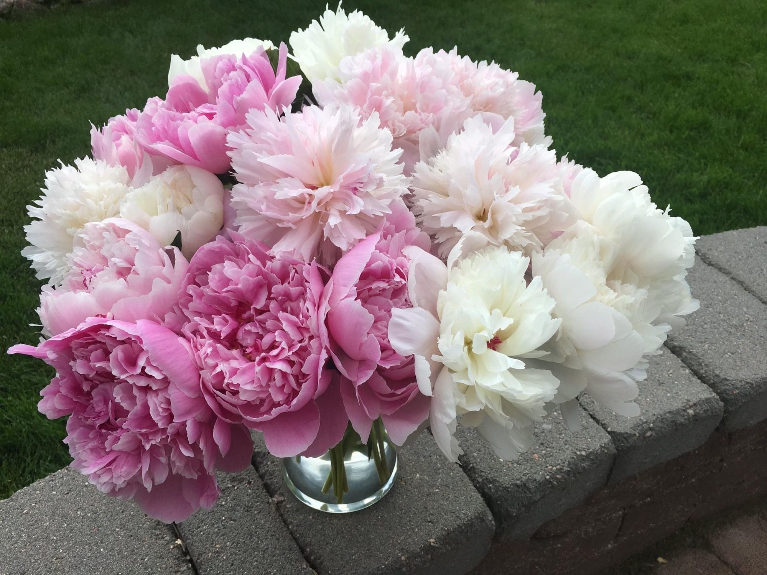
Q1. Edge to edge, how wide is the white peony at pixel [478, 345]? Use inches.
A1. 5.8 inches

Q2. Given the white peony at pixel [478, 345] and the paving stone at pixel [539, 474], return the one farther from the camera.
A2. the paving stone

Q3. How far does the camera sit from the glass vase? Use inches.
A3. 37.6 inches

